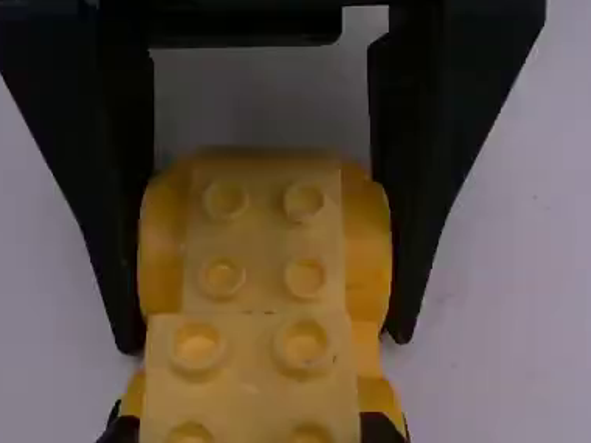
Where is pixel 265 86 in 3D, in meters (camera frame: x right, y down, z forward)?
(-0.010, -0.042, 0.189)

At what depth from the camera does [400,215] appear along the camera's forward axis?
130 millimetres

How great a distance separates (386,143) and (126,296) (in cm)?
6.7

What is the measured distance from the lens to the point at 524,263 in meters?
0.170

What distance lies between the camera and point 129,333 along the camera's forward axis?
0.134 m

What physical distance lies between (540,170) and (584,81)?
3.9 cm

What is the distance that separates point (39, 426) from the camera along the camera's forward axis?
0.462 ft

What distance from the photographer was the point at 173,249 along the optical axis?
124mm

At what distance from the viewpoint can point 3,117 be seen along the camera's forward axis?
177 mm

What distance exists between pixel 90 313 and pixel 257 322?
7.4 cm

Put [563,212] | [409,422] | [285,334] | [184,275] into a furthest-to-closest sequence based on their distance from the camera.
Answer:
1. [563,212]
2. [409,422]
3. [184,275]
4. [285,334]

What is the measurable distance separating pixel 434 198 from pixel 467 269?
5.1 centimetres

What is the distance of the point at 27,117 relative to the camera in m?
0.108

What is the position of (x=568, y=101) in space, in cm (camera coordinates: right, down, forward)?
(8.5, -3.7, 19.5)

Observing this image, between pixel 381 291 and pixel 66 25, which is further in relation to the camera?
pixel 381 291

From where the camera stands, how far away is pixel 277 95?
188 millimetres

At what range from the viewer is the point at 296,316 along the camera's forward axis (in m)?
0.096

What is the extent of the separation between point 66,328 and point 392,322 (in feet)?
0.267

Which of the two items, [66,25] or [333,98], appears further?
[333,98]

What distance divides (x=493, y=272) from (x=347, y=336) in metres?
0.085

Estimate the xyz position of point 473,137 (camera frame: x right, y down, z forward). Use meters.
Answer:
(0.033, -0.016, 0.116)

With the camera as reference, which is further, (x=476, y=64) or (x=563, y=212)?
(x=563, y=212)

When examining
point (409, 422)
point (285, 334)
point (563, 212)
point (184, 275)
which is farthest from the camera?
point (563, 212)
